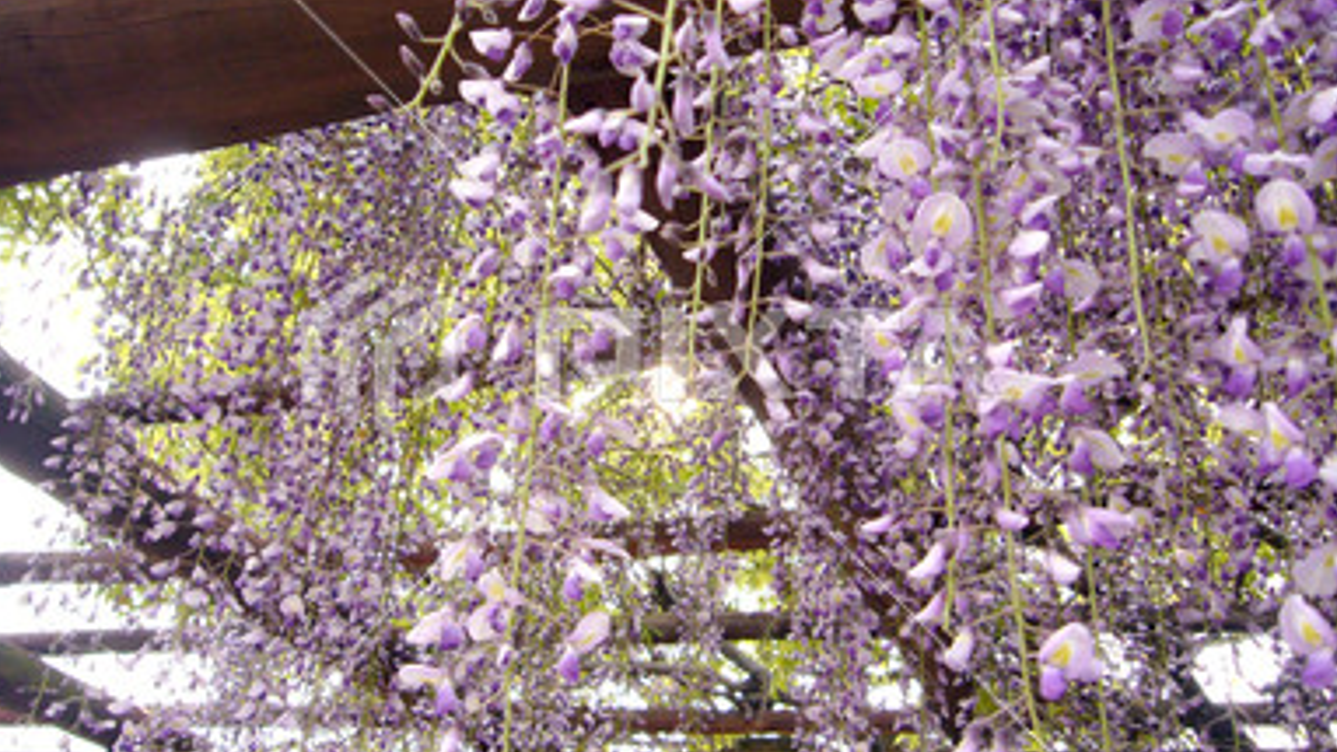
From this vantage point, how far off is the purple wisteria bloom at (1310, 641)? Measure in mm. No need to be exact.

345

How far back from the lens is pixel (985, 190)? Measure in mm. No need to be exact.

404

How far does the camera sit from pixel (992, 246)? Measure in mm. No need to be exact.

397

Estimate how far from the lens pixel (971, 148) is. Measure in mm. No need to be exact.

394

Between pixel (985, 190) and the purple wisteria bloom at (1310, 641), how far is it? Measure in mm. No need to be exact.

144

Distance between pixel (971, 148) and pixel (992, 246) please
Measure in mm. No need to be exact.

27

